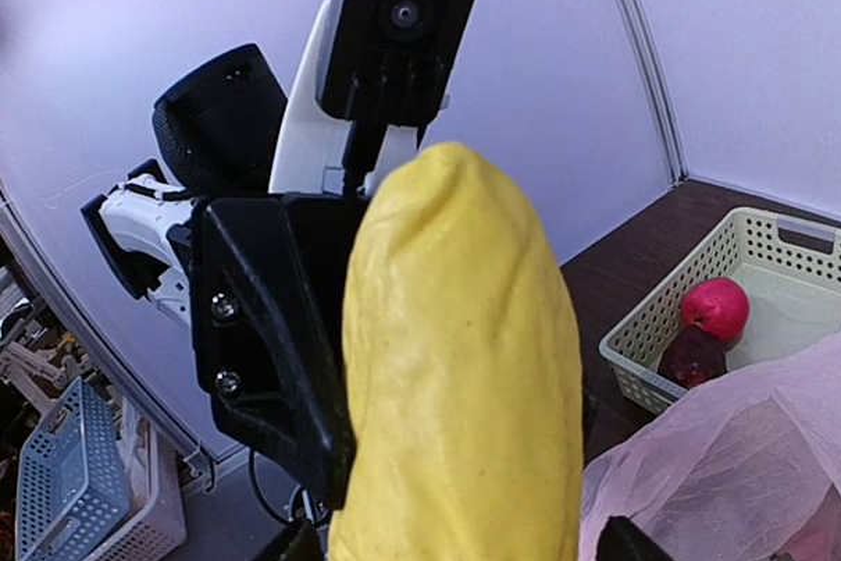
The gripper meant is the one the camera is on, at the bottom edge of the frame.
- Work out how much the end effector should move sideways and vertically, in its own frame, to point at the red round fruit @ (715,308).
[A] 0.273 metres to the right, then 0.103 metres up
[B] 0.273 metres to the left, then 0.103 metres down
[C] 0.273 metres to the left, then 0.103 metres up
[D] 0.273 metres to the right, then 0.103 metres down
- [D]
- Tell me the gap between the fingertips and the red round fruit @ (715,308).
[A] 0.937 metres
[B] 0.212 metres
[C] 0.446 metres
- [C]
